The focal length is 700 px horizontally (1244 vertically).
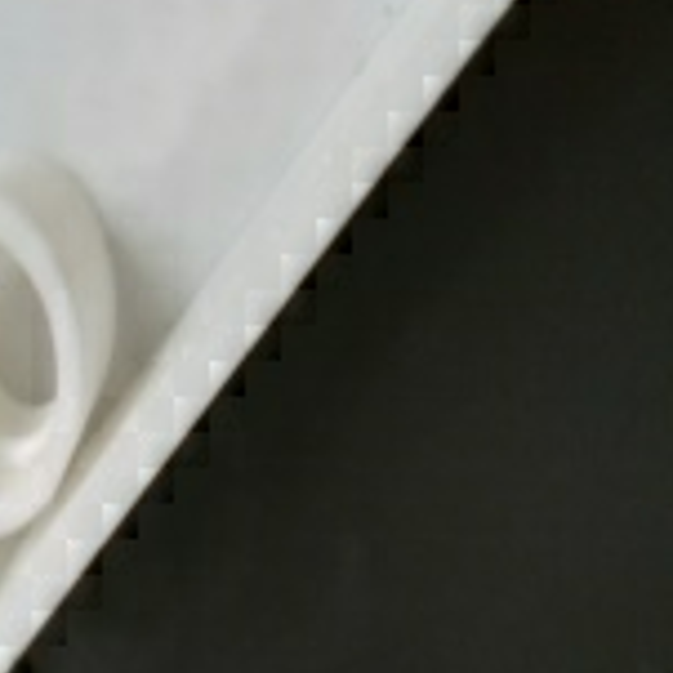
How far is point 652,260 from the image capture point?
5.80 inches

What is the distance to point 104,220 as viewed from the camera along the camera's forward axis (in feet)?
0.450

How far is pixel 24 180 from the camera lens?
0.123 meters

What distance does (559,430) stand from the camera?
150 mm

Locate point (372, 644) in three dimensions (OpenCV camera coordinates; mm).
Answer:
(8, 38, 155)

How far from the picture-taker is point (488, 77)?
0.139 m

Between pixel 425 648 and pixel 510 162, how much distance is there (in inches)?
2.41

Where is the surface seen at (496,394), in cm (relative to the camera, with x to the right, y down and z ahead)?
(3.3, 0.7, 14.8)

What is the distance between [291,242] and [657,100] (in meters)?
0.077

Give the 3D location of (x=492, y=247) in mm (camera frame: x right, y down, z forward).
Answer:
(31, -10, 144)

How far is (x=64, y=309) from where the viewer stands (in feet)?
0.376

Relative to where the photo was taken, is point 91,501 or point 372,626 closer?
point 91,501

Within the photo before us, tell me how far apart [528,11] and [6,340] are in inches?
4.26

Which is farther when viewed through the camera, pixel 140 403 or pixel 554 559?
pixel 554 559

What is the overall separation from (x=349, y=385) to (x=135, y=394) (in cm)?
4.3

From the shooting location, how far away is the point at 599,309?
14.8 cm

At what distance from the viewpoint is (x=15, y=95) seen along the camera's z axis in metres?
0.132

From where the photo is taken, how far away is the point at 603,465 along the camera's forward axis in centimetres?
15.3

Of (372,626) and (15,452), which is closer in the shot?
(15,452)

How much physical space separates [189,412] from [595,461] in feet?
0.284

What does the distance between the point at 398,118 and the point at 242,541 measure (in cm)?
6.5
